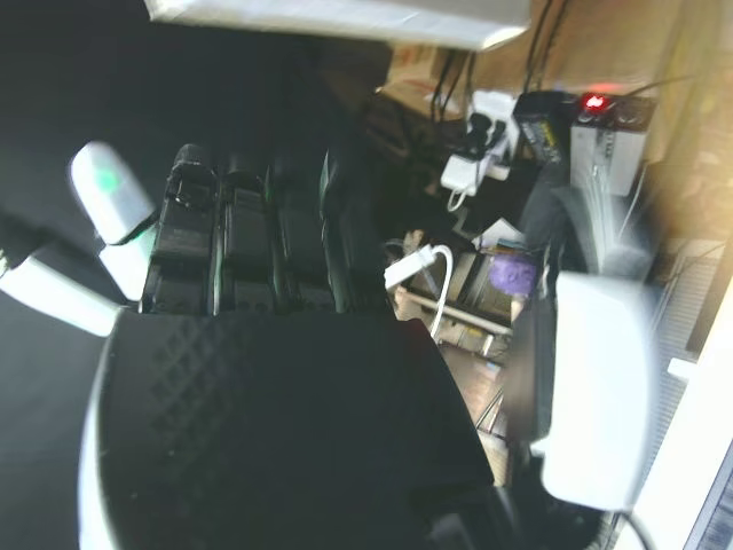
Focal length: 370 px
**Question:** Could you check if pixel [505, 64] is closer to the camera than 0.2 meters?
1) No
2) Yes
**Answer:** 1

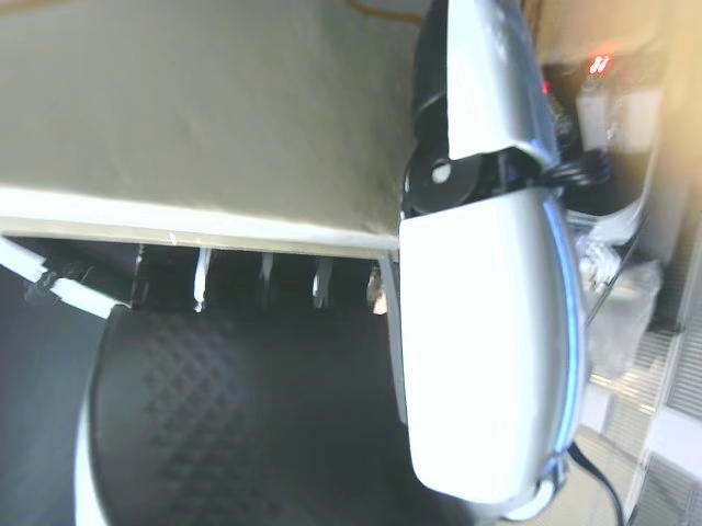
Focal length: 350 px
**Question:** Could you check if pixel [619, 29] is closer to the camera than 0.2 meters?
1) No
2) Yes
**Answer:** 1

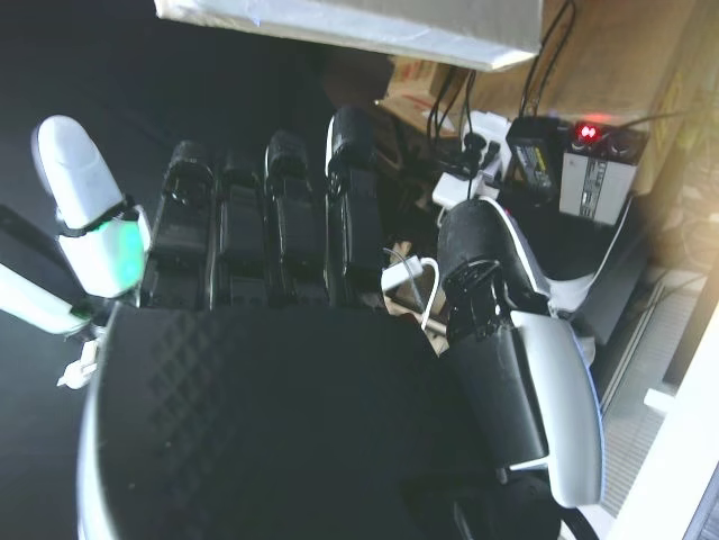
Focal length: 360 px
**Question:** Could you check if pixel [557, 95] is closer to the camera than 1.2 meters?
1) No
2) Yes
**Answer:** 2

